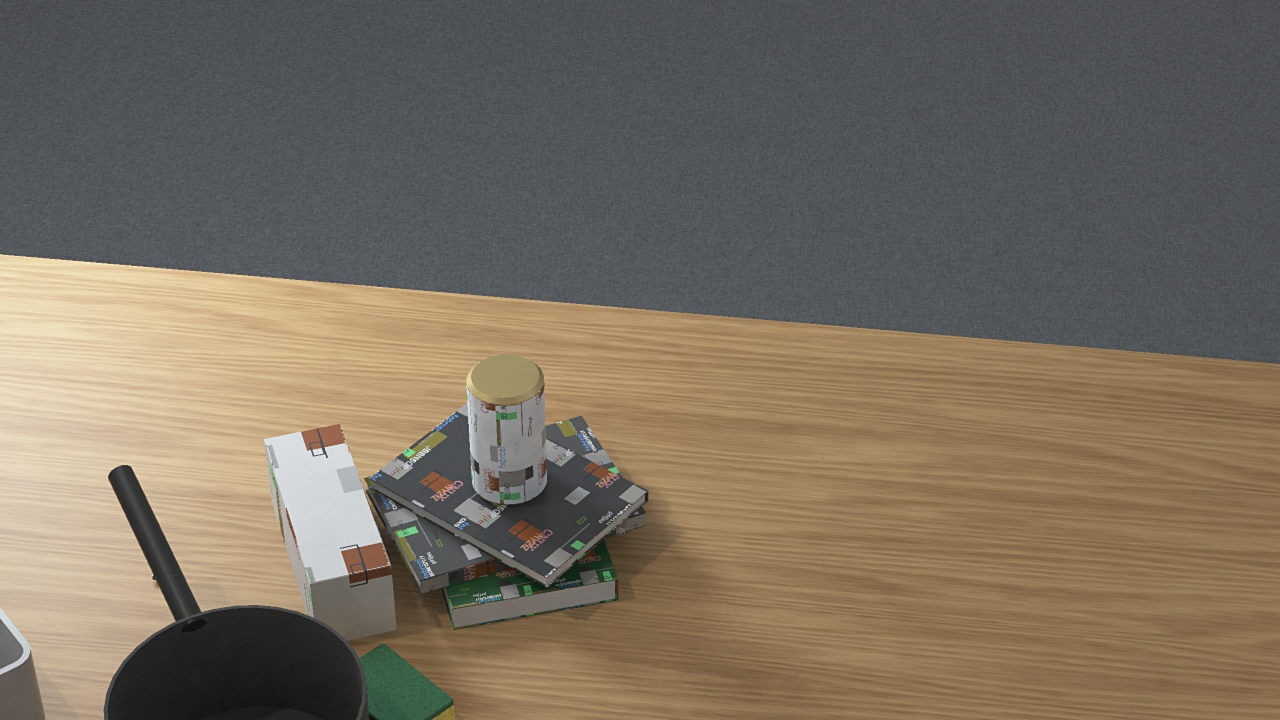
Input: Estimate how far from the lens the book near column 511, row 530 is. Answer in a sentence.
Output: The distance between the camera and the book near column 511, row 530 comes out to 2.14 metres.
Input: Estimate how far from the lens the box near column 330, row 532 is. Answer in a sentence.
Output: The distance between the camera and the box near column 330, row 532 comes out to 2.10 metres.
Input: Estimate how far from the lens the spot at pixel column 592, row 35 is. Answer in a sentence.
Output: The distance between the camera and the spot at pixel column 592, row 35 comes out to 4.57 metres.
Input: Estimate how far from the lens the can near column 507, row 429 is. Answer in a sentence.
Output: The distance between the camera and the can near column 507, row 429 comes out to 2.10 metres.
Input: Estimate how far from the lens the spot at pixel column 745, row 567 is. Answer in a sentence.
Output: The distance between the camera and the spot at pixel column 745, row 567 comes out to 2.18 metres.
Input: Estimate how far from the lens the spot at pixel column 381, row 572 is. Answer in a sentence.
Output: The distance between the camera and the spot at pixel column 381, row 572 comes out to 2.07 metres.
